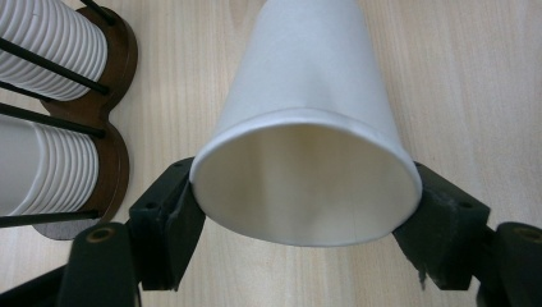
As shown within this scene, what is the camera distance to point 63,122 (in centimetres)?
19.1

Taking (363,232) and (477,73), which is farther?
(477,73)

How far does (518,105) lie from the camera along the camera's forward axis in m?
0.161

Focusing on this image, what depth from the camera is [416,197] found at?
6.8 centimetres

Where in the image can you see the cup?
(307, 128)

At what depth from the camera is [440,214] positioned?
0.064 metres

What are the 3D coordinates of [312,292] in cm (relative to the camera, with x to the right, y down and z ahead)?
(2.7, 8.8, 17.5)

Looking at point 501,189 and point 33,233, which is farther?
point 33,233

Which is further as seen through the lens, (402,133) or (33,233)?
(33,233)

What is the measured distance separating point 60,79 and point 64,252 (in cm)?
14.0

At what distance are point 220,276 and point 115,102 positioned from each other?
0.550 ft

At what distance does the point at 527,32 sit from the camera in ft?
0.546

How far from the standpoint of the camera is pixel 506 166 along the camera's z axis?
157 millimetres

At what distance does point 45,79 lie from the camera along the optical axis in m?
0.203

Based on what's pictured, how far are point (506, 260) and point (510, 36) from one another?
0.584 ft

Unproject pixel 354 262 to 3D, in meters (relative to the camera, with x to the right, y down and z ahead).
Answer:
(0.053, 0.068, 0.171)

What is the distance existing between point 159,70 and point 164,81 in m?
0.011

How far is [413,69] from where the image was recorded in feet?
0.591
